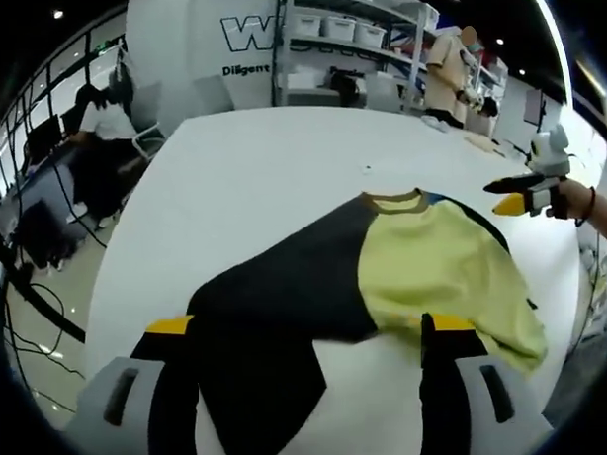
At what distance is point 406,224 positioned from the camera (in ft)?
0.894

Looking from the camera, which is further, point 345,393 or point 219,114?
point 219,114

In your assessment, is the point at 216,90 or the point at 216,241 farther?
the point at 216,90

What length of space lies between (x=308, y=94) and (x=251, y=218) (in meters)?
1.881

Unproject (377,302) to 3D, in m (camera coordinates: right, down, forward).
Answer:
(0.069, 0.070, 0.180)

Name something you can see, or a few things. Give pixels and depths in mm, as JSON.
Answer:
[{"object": "standing person", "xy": [449, 71], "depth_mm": 776}, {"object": "garment", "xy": [381, 275], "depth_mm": 215}, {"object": "white bench", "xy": [271, 165], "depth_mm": 385}]

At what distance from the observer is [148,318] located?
0.160 metres

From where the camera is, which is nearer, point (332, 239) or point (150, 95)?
point (332, 239)

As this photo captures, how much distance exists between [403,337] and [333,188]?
0.248m

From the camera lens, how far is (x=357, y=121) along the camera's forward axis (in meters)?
0.689

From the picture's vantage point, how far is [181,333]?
0.258ft

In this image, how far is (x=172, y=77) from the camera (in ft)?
4.447

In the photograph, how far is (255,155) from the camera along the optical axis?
0.415m

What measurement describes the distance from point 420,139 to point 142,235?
828 mm

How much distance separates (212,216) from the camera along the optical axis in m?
0.276

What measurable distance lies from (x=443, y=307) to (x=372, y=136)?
1.724 feet

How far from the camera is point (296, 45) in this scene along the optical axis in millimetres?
1718

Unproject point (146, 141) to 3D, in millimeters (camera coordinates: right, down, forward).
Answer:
(-1260, -679, 1230)
